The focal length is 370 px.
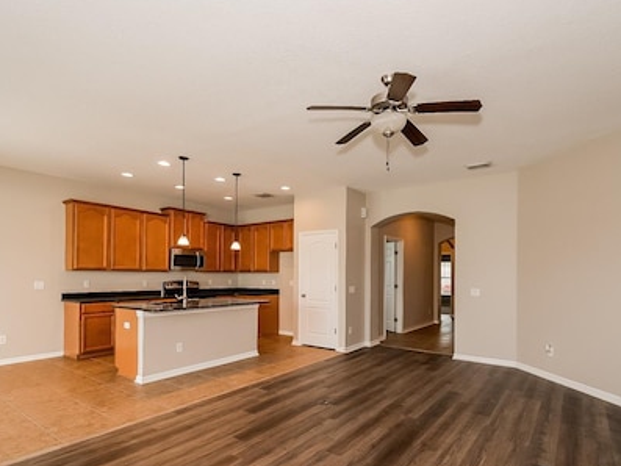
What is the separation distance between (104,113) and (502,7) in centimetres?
339

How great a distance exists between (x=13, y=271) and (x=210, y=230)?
3.61m

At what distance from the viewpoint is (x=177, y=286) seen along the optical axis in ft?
19.9

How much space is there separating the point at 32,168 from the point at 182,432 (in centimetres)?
475

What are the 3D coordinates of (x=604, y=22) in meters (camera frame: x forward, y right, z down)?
(2.25, 1.74, -1.24)

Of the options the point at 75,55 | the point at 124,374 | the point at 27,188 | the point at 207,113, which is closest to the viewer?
the point at 75,55

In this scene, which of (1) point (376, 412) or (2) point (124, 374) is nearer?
(1) point (376, 412)

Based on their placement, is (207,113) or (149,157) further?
(149,157)

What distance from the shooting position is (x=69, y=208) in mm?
6176

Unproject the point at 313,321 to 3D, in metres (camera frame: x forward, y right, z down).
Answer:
(6.86, 0.05, 1.67)

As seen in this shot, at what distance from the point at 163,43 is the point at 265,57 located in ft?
2.17

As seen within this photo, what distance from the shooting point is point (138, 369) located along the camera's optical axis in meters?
4.54

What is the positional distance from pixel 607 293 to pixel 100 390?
5.85 metres

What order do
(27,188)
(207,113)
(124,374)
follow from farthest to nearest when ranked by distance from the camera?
(27,188), (124,374), (207,113)

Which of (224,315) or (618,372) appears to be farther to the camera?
(224,315)

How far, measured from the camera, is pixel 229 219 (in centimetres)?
931

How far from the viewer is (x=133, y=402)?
12.7ft

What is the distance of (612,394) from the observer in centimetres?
392

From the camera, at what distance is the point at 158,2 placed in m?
2.10

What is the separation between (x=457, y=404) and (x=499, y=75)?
322 centimetres

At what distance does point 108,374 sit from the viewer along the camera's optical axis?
16.1ft

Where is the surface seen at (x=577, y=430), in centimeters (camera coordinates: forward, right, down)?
(326, 240, 179)

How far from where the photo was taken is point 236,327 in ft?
18.9
